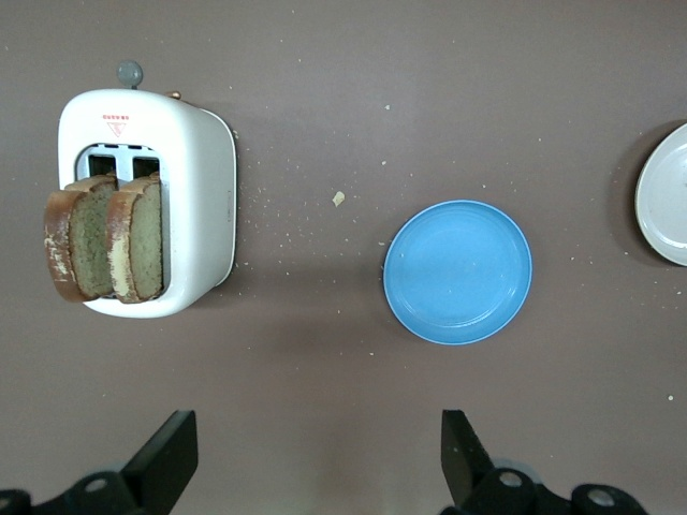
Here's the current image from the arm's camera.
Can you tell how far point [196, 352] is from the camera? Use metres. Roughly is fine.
It's 0.60 metres away.
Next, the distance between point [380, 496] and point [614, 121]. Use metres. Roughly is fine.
roughly 0.63 metres
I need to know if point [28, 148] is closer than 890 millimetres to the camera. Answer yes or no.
yes
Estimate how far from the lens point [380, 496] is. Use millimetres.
That's 646 millimetres.
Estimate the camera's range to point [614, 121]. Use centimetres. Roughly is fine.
About 53 centimetres.
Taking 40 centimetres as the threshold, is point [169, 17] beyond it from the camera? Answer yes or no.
yes
